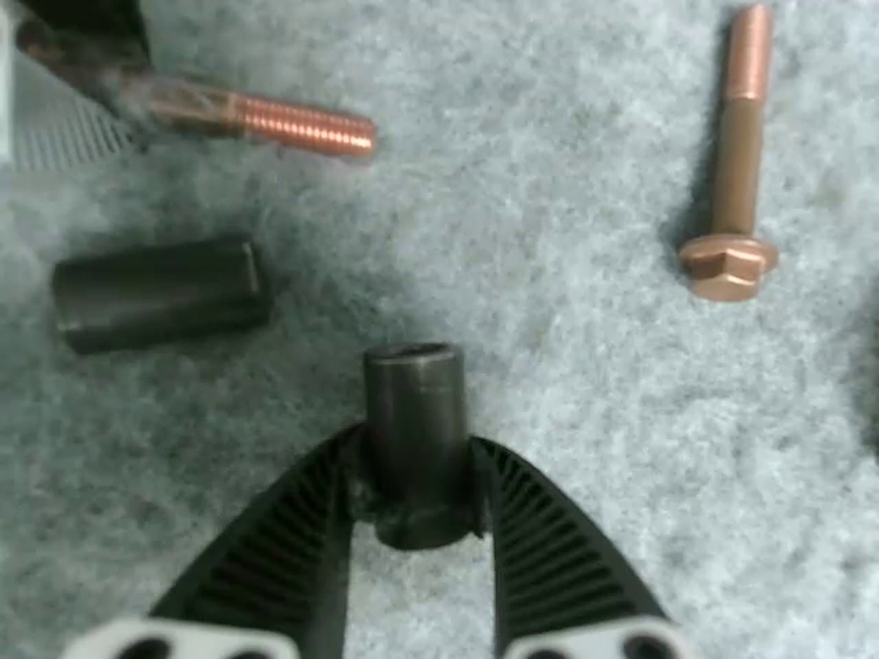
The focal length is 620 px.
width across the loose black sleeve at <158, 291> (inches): 0.7
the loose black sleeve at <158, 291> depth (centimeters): 11.3
